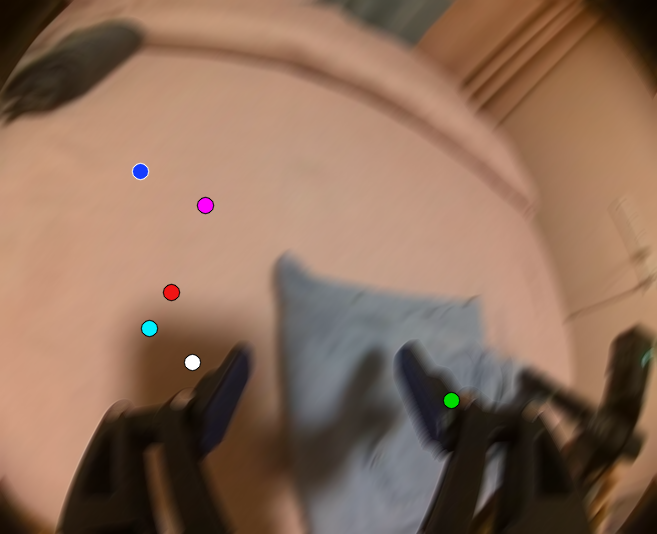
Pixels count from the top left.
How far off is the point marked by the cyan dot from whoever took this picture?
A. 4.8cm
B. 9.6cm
B

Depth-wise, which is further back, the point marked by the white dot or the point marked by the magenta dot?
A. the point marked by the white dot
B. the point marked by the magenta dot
B

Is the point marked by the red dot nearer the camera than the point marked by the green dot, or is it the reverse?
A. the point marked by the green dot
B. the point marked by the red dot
A

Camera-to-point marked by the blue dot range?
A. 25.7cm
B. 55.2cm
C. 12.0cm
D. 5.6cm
C

